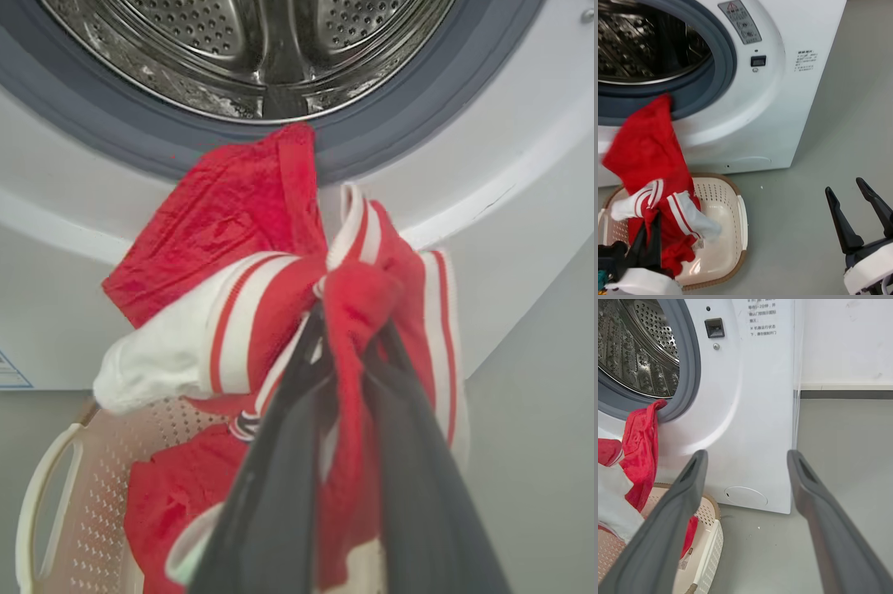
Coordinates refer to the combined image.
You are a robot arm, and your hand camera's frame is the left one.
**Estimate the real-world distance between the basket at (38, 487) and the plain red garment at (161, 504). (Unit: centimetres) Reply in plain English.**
distance from the basket at (38, 487) to the plain red garment at (161, 504) is roughly 11.9 centimetres

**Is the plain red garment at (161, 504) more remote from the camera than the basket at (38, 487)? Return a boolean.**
True

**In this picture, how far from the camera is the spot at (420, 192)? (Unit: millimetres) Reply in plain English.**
Relative to the camera, the spot at (420, 192) sits at a depth of 304 millimetres.

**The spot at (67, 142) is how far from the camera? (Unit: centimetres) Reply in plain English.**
From the viewpoint of this photo, the spot at (67, 142) is 27.9 centimetres away.

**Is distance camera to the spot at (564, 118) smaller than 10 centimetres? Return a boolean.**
False

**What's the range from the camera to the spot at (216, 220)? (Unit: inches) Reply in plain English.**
The spot at (216, 220) has a depth from the camera of 11.8 inches.

